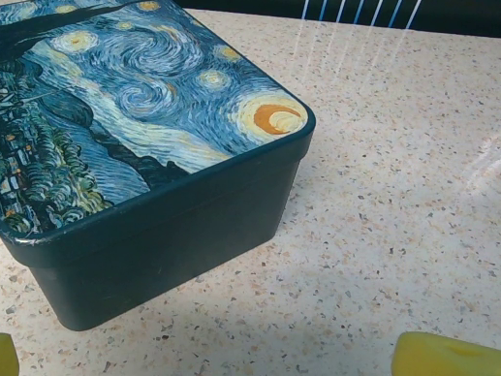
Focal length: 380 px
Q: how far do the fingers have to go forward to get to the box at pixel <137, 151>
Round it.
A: 7 centimeters
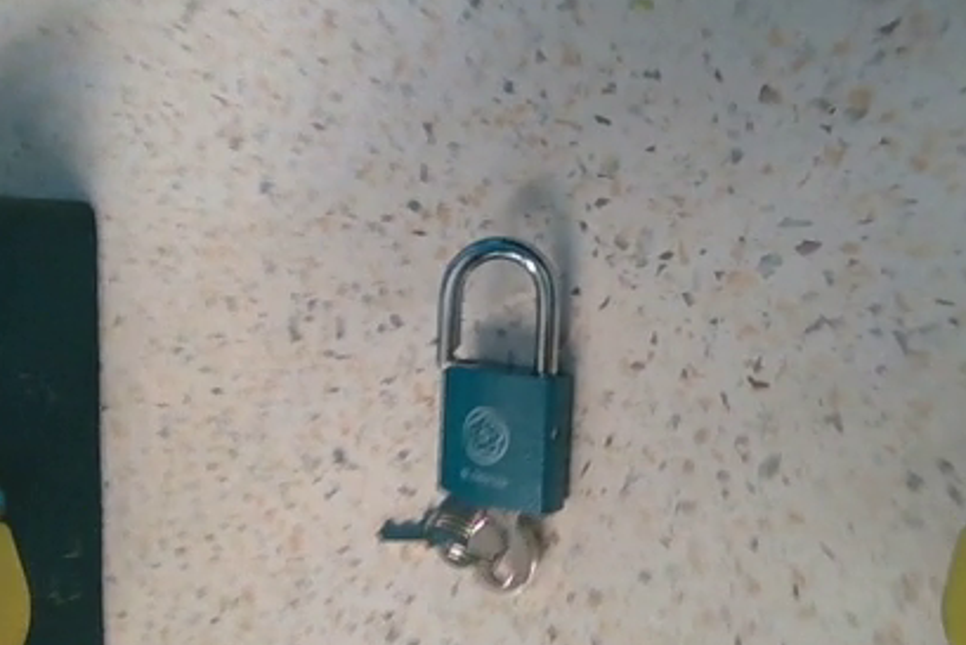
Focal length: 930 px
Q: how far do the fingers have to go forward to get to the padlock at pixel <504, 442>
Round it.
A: 6 centimeters
